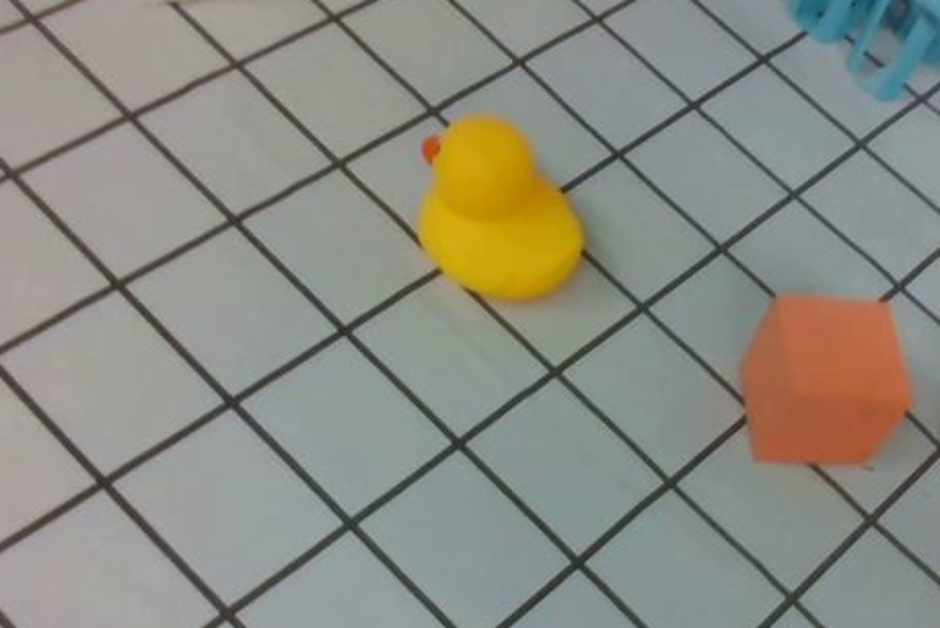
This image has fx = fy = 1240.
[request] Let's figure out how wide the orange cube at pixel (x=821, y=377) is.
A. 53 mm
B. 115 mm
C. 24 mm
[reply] A.
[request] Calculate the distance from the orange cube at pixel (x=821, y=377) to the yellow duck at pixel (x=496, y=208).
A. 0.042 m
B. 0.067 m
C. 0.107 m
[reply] C.
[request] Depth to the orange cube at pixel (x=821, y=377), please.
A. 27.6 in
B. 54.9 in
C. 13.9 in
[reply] C.
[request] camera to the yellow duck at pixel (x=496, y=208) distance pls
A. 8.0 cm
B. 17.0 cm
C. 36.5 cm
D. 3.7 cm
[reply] C.
